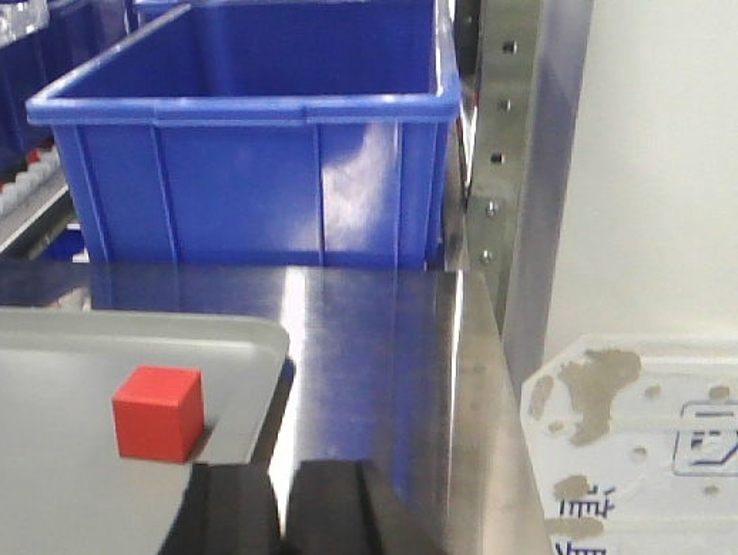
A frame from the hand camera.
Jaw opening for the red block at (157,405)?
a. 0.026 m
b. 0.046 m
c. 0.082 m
b

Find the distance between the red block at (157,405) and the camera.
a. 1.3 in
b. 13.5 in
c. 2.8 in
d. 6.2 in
b

